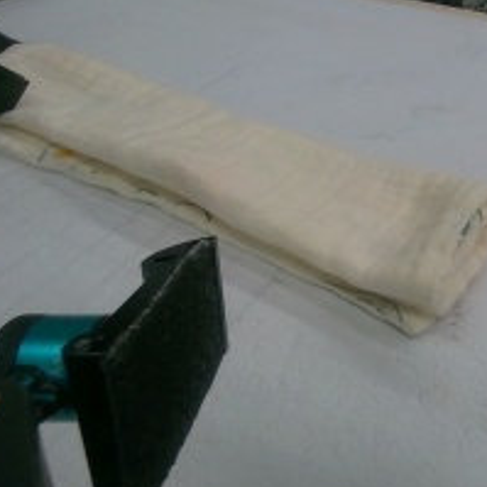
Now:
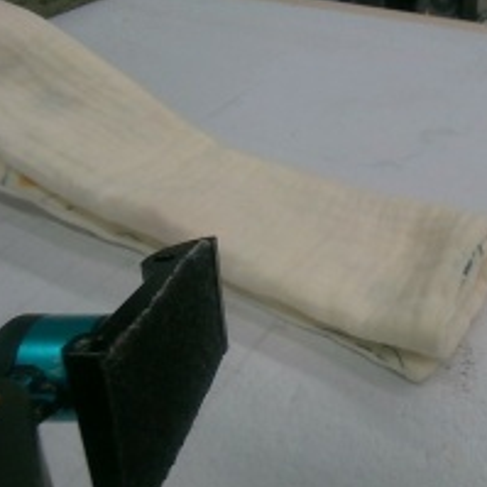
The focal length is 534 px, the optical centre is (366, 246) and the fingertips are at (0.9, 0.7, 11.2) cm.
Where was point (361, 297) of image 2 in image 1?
[363, 251]
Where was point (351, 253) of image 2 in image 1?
[357, 211]
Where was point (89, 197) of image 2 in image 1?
[115, 150]
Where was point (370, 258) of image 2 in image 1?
[375, 217]
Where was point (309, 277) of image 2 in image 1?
[316, 229]
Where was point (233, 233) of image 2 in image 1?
[247, 186]
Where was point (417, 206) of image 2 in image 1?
[422, 174]
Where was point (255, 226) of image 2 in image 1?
[268, 181]
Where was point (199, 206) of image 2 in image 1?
[217, 161]
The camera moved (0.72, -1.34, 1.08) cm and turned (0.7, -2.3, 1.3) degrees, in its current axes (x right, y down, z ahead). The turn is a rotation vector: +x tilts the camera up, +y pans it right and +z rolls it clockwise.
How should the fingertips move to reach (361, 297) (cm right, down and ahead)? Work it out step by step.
Same point in image 1: (363, 251)
Lens distortion: small
Corrected for the turn = (363, 251) rotated by (-0.7, 2.3, -1.3) degrees = (385, 257)
Parallax in y = 257 - 297 = -40 px
Pixels from centre = 257 - 246 = 11 px
Depth = (focal length * move down - pixels from centre * move ahead) / parallax = (534 * (-1.34) - 11 * 1.08) / (-40) = (-715.56 - 11.88) / (-40) = -727.44 / (-40) = 18.2 cm
Right of the camera = (x - centre x) * depth / focal length = (361 - 366) * 18.2 / 534 = -0.2 cm
Down from the camera = (y - centre y) * depth / focal length = (297 - 246) * 18.2 / 534 = 1.7 cm
Offset = (right, down, depth) - fingertips = (-0.2, 1.7, 18.2) - (0.9, 0.7, 11.2) = (-1.1, 1.0, 7.0) cm
If I closed now, would that point be between the fingertips? no
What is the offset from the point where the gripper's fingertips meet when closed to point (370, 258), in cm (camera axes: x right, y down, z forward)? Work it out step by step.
Same point in image 1: (375, 217)
Lens distortion: small
Corrected for the turn = (375, 217) rotated by (-0.7, 2.3, -1.3) degrees = (396, 223)
Parallax in y = 223 - 258 = -35 px
Pixels from centre = 223 - 246 = -23 px
Depth = (focal length * move down - pixels from centre * move ahead) / parallax = (534 * (-1.34) - (-23) * 1.08) / (-35) = (-715.56 - (-24.84)) / (-35) = -690.72 / (-35) = 19.7 cm
Right of the camera = (x - centre x) * depth / focal length = (370 - 366) * 19.7 / 534 = 0.1 cm
Down from the camera = (y - centre y) * depth / focal length = (258 - 246) * 19.7 / 534 = 0.4 cm
Offset = (right, down, depth) - fingertips = (0.1, 0.4, 19.7) - (0.9, 0.7, 11.2) = (-0.8, -0.3, 8.5) cm
If I closed now, would that point be between the fingertips? no
